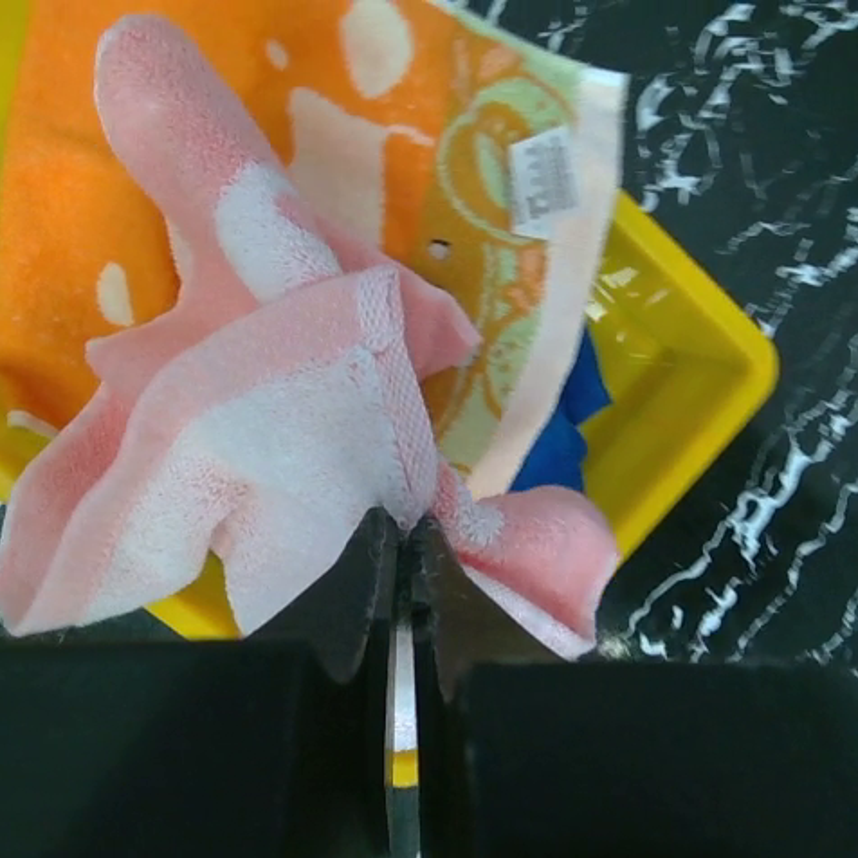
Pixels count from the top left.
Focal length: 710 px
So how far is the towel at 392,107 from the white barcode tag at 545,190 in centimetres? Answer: 6.3
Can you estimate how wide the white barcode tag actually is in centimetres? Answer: 2.5
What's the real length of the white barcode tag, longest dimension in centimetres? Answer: 3.7
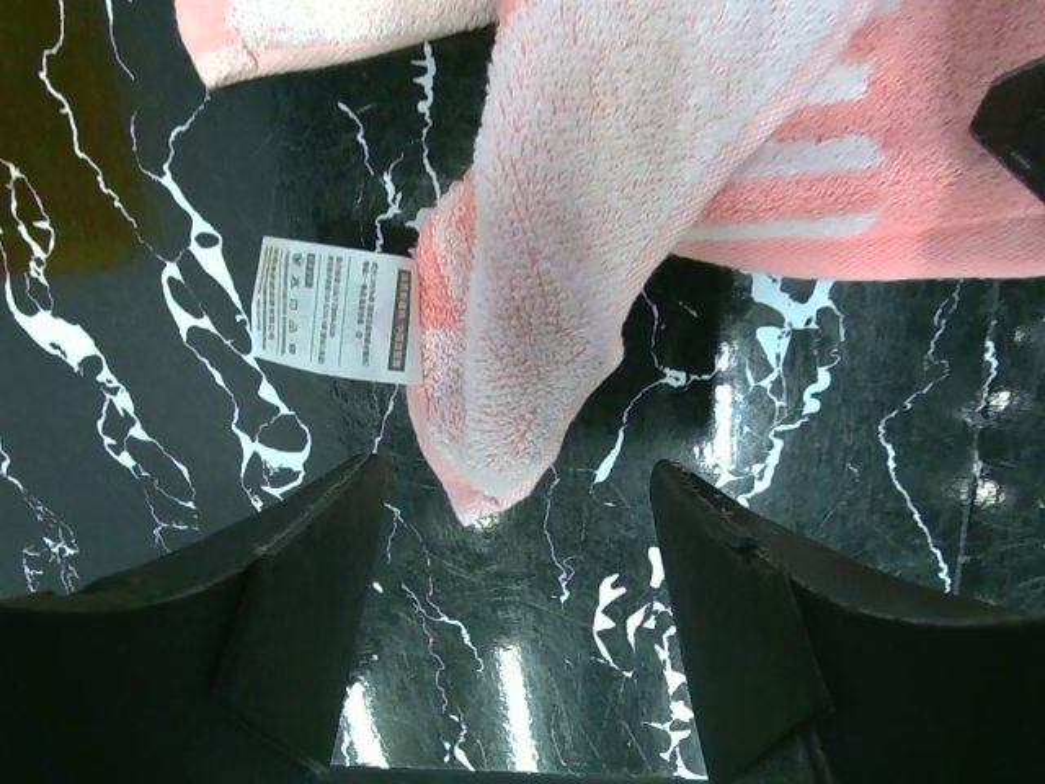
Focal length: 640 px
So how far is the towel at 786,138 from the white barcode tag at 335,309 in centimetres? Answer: 10.9
